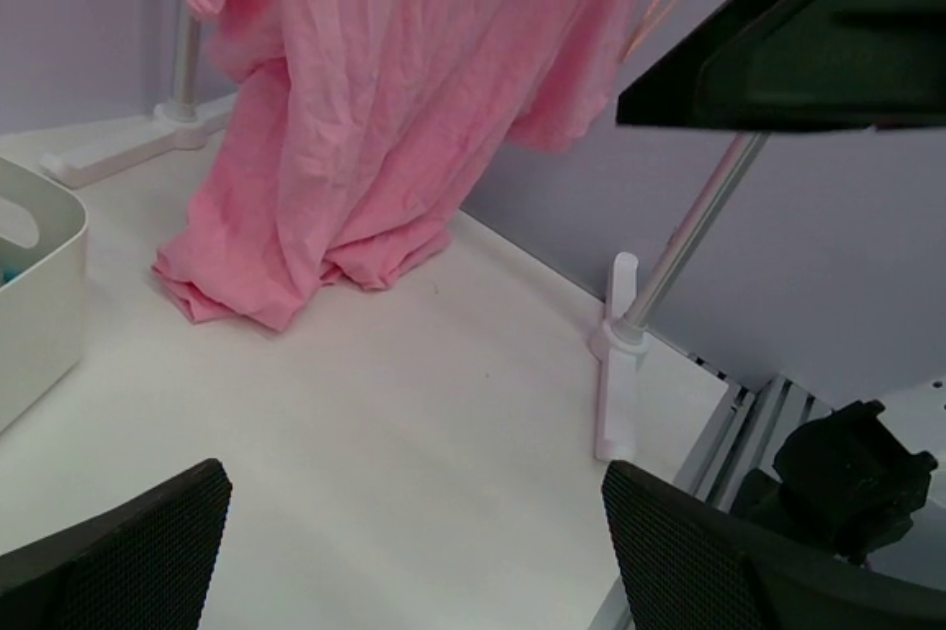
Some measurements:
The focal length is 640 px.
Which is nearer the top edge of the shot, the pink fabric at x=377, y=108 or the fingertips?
The pink fabric at x=377, y=108.

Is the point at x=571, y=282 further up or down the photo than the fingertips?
Up.

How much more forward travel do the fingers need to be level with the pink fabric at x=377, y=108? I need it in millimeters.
Roughly 421 mm.

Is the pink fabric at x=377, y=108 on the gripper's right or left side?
left

